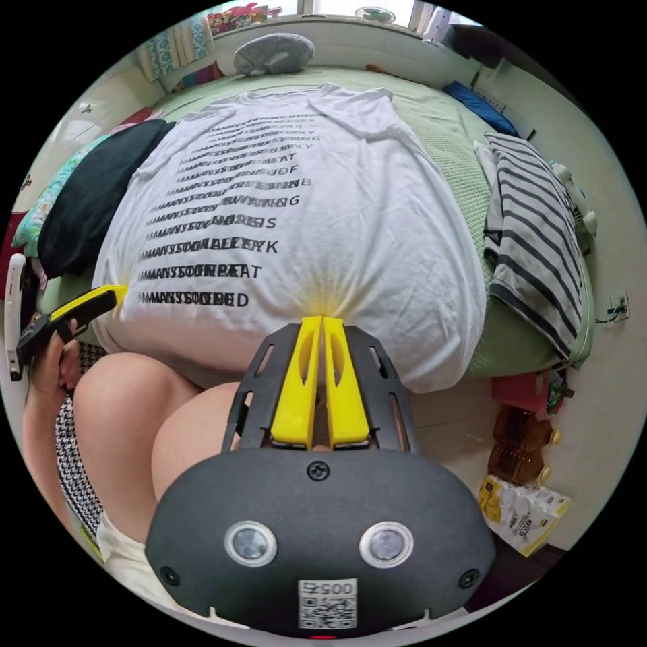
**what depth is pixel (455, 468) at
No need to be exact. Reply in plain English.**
From where the picture was taken, pixel (455, 468) is about 24 inches away.

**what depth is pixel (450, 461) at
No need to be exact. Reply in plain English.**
From where the picture was taken, pixel (450, 461) is about 25 inches away.

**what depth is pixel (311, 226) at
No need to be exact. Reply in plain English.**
From where the picture was taken, pixel (311, 226) is about 7 inches away.

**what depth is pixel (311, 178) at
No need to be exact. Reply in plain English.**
From where the picture was taken, pixel (311, 178) is about 7 inches away.

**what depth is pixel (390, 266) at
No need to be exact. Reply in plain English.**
From where the picture was taken, pixel (390, 266) is about 6 inches away.

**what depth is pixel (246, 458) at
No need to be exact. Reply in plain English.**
From where the picture was taken, pixel (246, 458) is about 2 inches away.

